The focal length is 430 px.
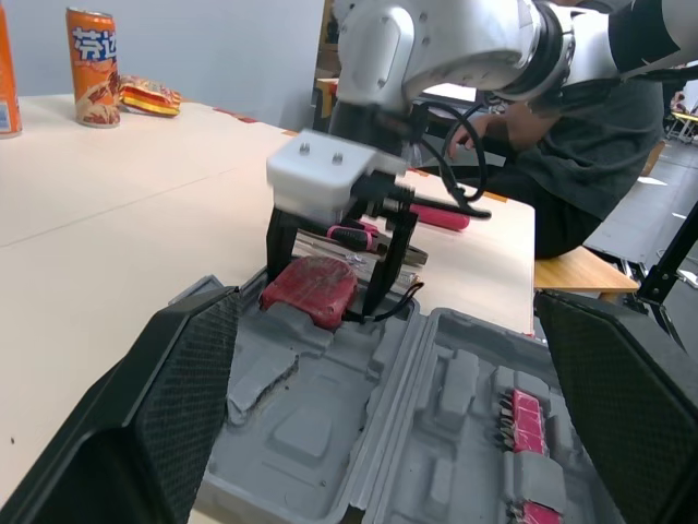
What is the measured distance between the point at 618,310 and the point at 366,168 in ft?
0.543

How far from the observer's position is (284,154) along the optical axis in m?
0.218

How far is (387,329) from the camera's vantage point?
28.7 centimetres

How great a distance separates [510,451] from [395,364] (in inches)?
3.06

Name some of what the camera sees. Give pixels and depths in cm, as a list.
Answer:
- person (567,141): 93.0 cm
- tape measure (311,288): 30.2 cm

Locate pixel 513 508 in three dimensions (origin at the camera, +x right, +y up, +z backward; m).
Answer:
(0.074, -0.113, -0.197)

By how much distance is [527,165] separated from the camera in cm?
96.8

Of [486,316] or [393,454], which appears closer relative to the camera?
[393,454]

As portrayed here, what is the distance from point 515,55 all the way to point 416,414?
222 millimetres

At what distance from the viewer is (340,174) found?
0.212 metres

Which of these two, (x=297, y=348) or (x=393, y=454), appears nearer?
(x=393, y=454)

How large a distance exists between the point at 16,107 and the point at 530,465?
62.7cm

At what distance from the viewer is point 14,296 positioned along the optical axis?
255mm

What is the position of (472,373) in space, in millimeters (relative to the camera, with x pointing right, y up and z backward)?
(75, -69, -271)

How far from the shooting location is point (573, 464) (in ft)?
0.755

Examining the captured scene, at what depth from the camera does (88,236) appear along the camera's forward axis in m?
0.335

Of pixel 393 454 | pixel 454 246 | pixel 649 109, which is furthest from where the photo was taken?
pixel 649 109

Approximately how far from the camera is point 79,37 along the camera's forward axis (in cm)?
51.7
